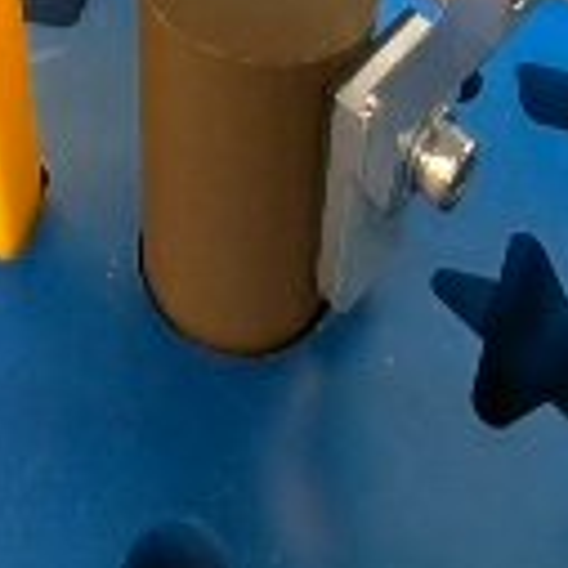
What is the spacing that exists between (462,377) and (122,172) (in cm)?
8.3

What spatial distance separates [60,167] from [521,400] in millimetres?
120

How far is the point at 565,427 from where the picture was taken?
0.467 feet

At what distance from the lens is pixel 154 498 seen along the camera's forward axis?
12.1 centimetres

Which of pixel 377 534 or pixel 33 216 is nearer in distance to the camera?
pixel 377 534

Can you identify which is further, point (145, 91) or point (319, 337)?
point (319, 337)

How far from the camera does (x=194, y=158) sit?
0.12 meters

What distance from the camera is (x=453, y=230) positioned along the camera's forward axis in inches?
6.60

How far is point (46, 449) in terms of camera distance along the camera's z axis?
0.12 metres

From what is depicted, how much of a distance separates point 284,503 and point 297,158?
4.6 centimetres

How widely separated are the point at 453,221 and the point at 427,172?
0.180ft

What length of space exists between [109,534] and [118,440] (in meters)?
0.01

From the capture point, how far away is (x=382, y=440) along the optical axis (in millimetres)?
134

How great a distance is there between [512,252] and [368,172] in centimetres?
6.9

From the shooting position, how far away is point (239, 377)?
0.14 metres

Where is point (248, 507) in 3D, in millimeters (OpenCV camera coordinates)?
(-6, 30, 123)

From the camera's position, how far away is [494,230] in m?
0.17

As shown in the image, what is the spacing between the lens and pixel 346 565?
0.391 feet

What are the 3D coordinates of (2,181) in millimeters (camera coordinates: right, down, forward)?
(-55, -15, 133)

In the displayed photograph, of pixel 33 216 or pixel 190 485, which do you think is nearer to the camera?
pixel 190 485

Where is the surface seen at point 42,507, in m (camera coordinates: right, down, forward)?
(-0.042, 0.029, 0.117)
